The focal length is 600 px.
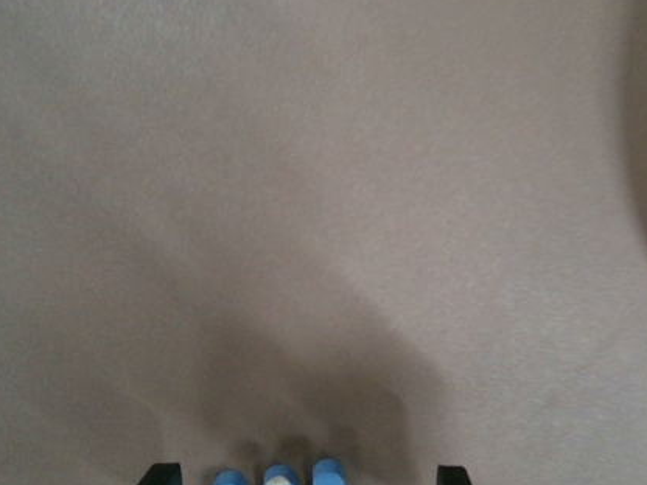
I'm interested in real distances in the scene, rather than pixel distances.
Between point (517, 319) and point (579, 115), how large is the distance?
0.183 feet

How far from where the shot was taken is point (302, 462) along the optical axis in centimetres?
16.3

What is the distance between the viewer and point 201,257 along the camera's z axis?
15.8cm

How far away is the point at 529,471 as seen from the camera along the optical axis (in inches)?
6.50

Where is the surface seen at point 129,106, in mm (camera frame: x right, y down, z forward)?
(-48, -34, 154)

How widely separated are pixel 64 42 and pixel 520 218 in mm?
123

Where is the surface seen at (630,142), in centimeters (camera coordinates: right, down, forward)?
(8.1, -2.6, 15.8)

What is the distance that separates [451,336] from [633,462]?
67 millimetres

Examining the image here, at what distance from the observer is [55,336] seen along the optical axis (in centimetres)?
15.8

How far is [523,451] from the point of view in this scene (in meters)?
0.165

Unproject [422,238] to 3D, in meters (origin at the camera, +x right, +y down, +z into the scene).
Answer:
(0.026, -0.001, 0.159)

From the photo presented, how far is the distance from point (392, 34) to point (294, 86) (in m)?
0.028

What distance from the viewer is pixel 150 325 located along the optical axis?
0.521 feet

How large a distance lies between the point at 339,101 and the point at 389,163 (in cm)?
2.0

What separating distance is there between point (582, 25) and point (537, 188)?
4.2cm

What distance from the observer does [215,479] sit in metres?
0.163

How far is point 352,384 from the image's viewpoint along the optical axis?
0.530 ft

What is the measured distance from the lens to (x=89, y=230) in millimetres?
156
